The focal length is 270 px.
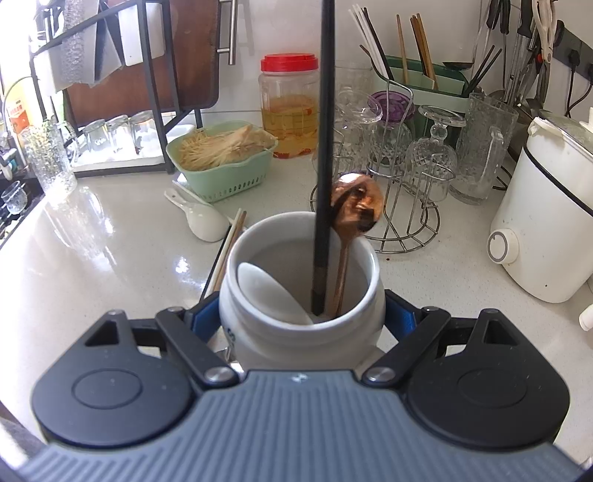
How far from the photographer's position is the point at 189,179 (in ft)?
1.03

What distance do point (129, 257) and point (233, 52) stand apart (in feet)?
1.17

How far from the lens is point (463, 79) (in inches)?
14.35

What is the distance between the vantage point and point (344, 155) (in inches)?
12.74

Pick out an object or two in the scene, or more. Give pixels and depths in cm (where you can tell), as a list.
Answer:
- white jar [302, 297]
- copper spoon [356, 207]: 9.8 cm
- green basket [224, 169]: 30.9 cm

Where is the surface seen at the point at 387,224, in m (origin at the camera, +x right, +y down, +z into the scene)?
(0.105, -0.006, 0.319)

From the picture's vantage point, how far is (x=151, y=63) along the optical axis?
0.30 m

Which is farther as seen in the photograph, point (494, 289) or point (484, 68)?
point (484, 68)

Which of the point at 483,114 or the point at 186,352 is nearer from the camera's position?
the point at 186,352

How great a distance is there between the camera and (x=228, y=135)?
0.33m

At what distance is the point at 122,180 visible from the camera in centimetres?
40.7

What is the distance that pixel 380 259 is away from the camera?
0.937 ft

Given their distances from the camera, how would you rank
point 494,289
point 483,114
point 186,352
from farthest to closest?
point 483,114 → point 494,289 → point 186,352

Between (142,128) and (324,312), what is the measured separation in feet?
1.59

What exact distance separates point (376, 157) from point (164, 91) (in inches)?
14.94

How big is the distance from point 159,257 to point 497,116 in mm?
453

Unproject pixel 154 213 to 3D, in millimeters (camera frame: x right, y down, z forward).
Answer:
(-203, -22, 342)

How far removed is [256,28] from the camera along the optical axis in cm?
39.2
